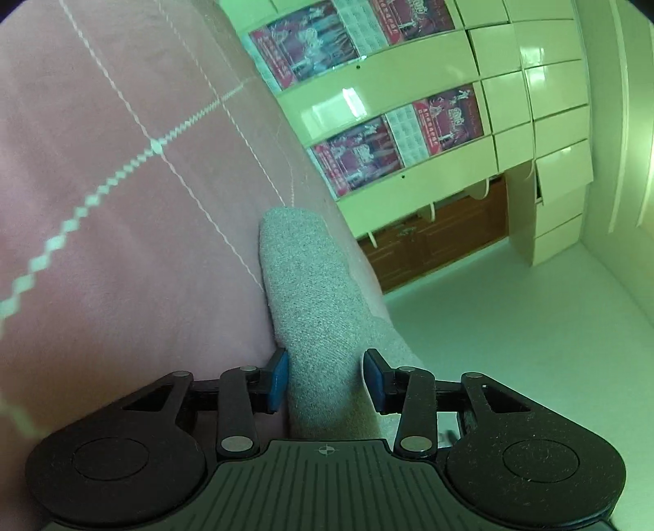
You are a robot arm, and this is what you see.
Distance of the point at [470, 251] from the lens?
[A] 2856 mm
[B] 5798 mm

[A]

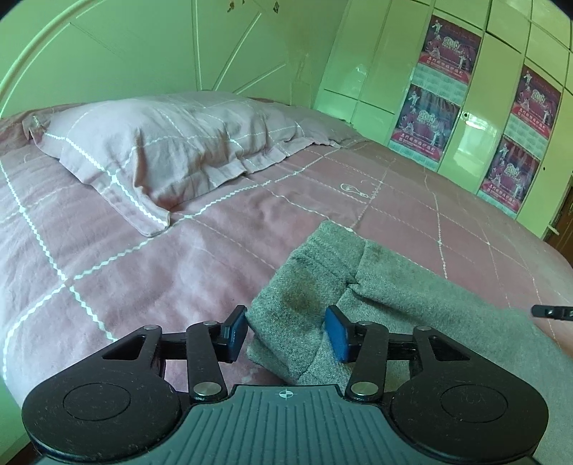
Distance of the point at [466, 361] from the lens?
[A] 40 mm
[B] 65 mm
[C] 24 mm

[B]

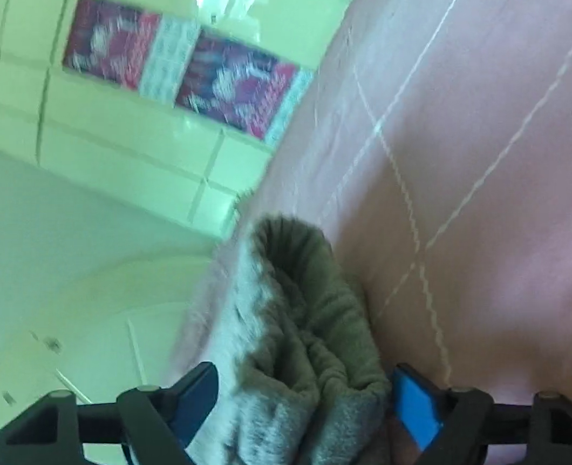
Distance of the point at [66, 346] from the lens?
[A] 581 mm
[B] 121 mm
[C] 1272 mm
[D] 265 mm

[C]

